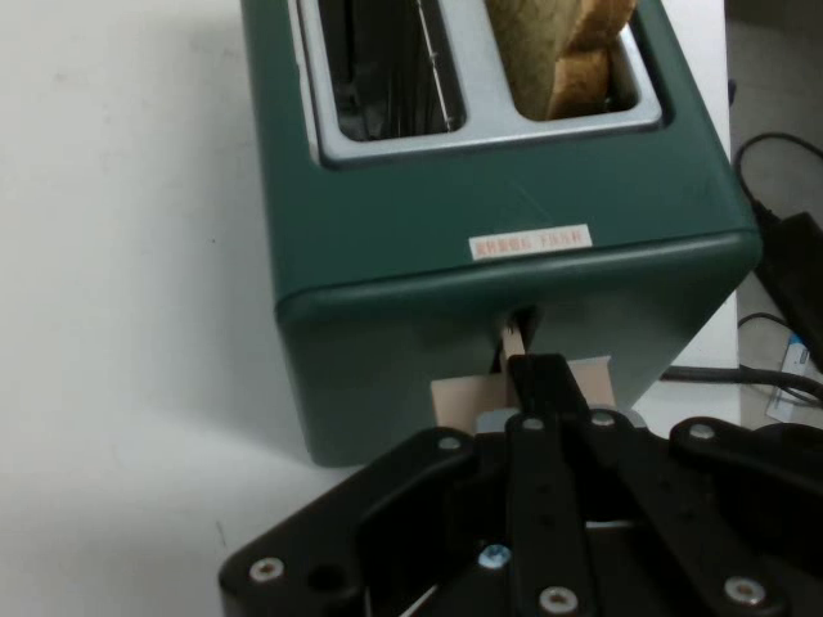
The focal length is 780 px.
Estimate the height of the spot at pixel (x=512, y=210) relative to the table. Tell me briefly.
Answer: Relative to the table, the height of the spot at pixel (x=512, y=210) is 16.1 centimeters.
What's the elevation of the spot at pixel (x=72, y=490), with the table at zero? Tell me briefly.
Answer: The spot at pixel (x=72, y=490) is 0.0 centimeters above the table.
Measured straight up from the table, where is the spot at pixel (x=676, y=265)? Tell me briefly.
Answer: The spot at pixel (x=676, y=265) is 15.7 centimeters above the table.
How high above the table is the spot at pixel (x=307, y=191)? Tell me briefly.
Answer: Relative to the table, the height of the spot at pixel (x=307, y=191) is 15.9 centimeters.
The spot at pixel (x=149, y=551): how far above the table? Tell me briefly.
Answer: Relative to the table, the height of the spot at pixel (x=149, y=551) is 0.0 centimeters.
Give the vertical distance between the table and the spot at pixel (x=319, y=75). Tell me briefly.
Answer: Relative to the table, the height of the spot at pixel (x=319, y=75) is 15.8 centimeters.
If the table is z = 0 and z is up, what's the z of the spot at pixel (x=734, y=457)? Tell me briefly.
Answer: Measured up from the table, the spot at pixel (x=734, y=457) is at 19.3 centimeters.
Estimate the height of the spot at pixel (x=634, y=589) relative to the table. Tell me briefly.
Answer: Relative to the table, the height of the spot at pixel (x=634, y=589) is 21.6 centimeters.
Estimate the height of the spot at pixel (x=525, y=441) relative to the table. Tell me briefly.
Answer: The spot at pixel (x=525, y=441) is 19.2 centimeters above the table.
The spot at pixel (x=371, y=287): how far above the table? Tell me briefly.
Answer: Relative to the table, the height of the spot at pixel (x=371, y=287) is 15.9 centimeters.
